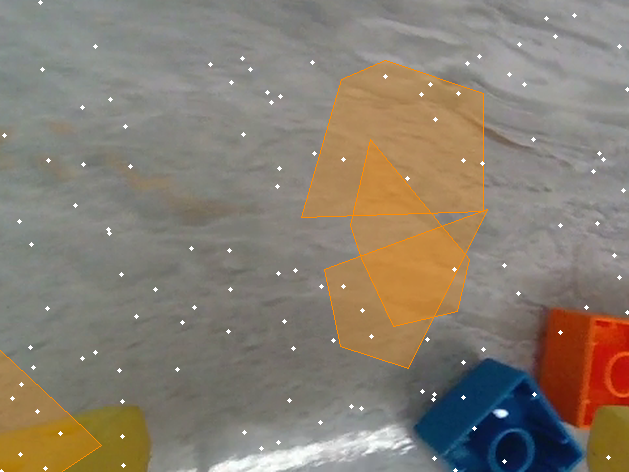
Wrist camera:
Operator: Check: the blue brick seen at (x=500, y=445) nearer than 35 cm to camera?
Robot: Yes
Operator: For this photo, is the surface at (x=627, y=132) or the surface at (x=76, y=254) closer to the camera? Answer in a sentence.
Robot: Of the two, the surface at (x=627, y=132) and the surface at (x=76, y=254), the one nearest the camera is the surface at (x=76, y=254).
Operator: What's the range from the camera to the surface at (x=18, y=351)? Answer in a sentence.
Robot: The distance between the camera and the surface at (x=18, y=351) comes out to 13 cm.
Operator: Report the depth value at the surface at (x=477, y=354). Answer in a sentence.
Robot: The depth of the surface at (x=477, y=354) is 15 cm.
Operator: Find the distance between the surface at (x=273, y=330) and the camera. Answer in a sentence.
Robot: The range from the camera to the surface at (x=273, y=330) is 14 cm.
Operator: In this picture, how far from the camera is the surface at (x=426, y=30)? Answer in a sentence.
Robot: In camera coordinates, the surface at (x=426, y=30) has a depth of 15 cm.
